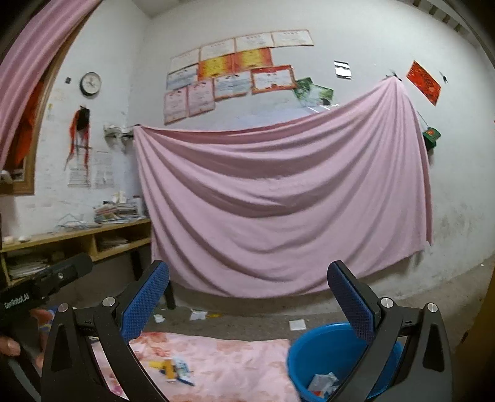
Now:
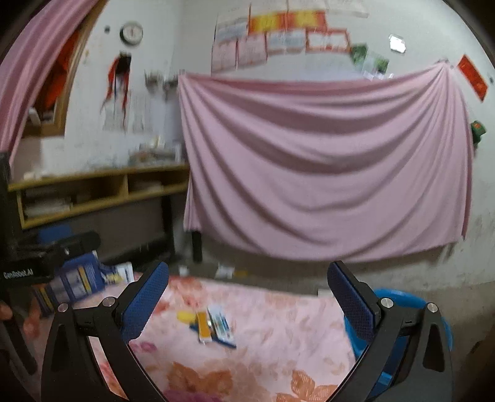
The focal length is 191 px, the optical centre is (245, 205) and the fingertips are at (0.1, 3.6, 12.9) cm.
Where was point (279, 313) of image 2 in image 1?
[228, 357]
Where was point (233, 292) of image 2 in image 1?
[191, 342]
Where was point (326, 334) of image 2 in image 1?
[265, 372]
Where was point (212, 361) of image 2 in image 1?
[177, 395]
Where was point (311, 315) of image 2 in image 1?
[253, 357]
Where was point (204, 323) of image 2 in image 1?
[170, 368]
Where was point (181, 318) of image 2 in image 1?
[152, 365]
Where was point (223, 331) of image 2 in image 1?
[184, 373]
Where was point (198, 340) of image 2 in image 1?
[165, 381]
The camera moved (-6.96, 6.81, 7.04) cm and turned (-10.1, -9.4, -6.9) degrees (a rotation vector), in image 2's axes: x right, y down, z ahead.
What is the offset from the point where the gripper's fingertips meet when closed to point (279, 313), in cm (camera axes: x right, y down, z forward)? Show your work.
Same point in image 1: (228, 357)
Lens distortion: too large to triangulate
Estimated depth: about 26.3 cm
Right of the camera: about 5.4 cm
Down from the camera: about 16.9 cm
Offset = (right, down, depth) - fingertips = (5.4, 16.9, 26.3) - (0.1, 3.6, 12.9) = (5.3, 13.3, 13.4) cm
Between the fingers? no
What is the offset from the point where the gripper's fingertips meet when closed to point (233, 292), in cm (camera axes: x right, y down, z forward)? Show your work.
Same point in image 1: (191, 342)
Lens distortion: too large to triangulate
Estimated depth: about 32.1 cm
Right of the camera: about -2.2 cm
Down from the camera: about 15.6 cm
Offset = (right, down, depth) - fingertips = (-2.2, 15.6, 32.1) - (0.1, 3.6, 12.9) = (-2.3, 12.0, 19.2) cm
Between the fingers? no
